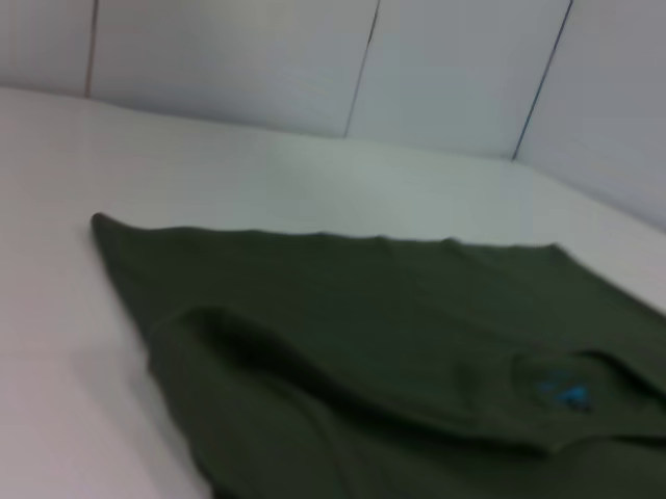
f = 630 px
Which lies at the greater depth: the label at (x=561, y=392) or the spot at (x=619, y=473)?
label at (x=561, y=392)
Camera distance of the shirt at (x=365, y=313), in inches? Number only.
18.6
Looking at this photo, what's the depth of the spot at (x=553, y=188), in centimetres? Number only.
106.6
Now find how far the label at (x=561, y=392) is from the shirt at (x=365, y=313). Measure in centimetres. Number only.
14.4
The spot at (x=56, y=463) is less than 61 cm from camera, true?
yes
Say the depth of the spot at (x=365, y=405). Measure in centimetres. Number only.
36.4
